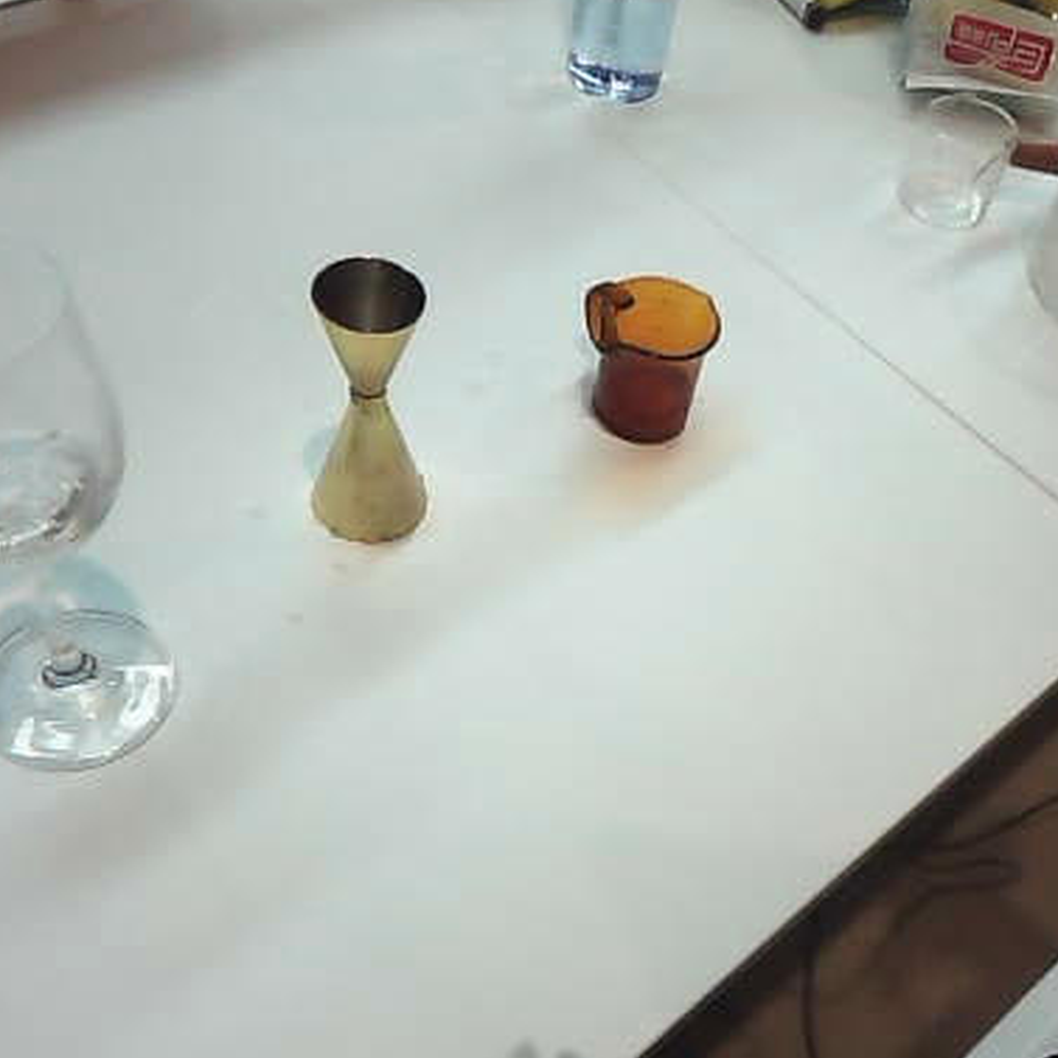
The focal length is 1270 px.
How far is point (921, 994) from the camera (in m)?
1.263
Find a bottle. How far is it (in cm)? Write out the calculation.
Pixel: (644, 7)
Opposite edges: (576, 7), (673, 22)
Span in the image = √((673 - 576)² + (22 - 7)²) = 98 px
True span ≈ 6.0 cm
Distance from the camera = focal length · true span / span in the image = 1270 · 6.0 / 98 = 77.8 cm
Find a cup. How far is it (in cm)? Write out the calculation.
Pixel: (655, 326)
Opposite edges: (648, 275), (663, 437)
Span in the image = √((663 - 648)² + (437 - 275)²) = 163 px
True span ≈ 8.0 cm
Distance from the camera = focal length · true span / span in the image = 1270 · 8.0 / 163 = 62.3 cm
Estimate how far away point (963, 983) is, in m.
1.276
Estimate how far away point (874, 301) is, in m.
0.742
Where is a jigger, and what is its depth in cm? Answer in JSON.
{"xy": [369, 498], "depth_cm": 56.8}
